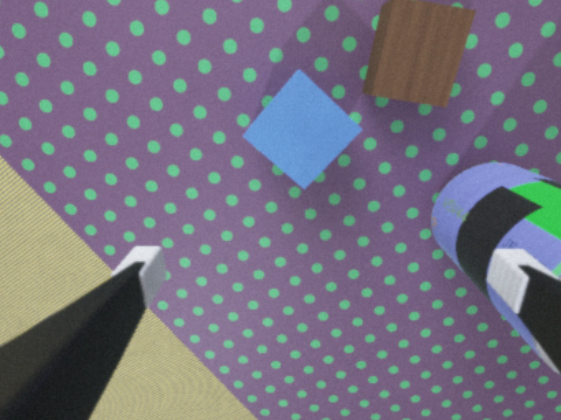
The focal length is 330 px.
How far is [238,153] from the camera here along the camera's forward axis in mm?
219

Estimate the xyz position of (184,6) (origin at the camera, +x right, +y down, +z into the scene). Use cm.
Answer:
(-5.7, -12.0, 18.5)

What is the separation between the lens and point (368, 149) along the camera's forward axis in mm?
216

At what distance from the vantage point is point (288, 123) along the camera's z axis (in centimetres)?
16.8

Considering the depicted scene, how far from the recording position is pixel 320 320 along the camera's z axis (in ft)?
0.89

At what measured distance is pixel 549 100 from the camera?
0.20 meters

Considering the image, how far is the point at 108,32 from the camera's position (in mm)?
191

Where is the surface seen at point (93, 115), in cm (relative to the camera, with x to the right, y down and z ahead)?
(-12.2, -6.3, 21.1)

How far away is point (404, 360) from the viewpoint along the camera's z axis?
285mm

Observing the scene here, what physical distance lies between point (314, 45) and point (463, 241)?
144 mm

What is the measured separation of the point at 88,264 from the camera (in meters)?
1.02
